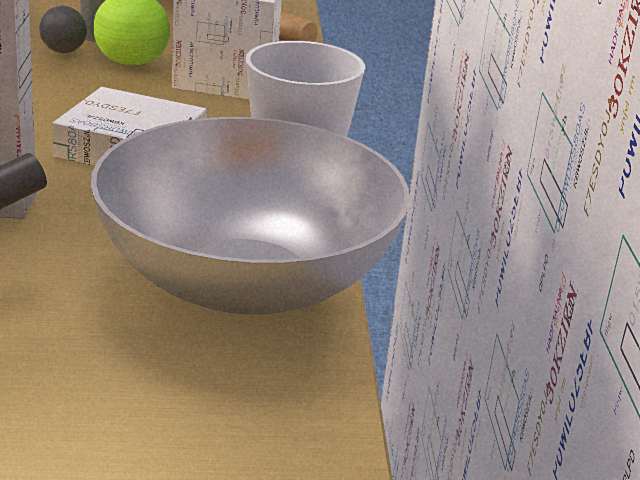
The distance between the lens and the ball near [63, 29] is 98 centimeters.
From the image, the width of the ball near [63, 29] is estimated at 4 centimeters.
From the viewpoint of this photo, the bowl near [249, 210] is 76 centimeters away.
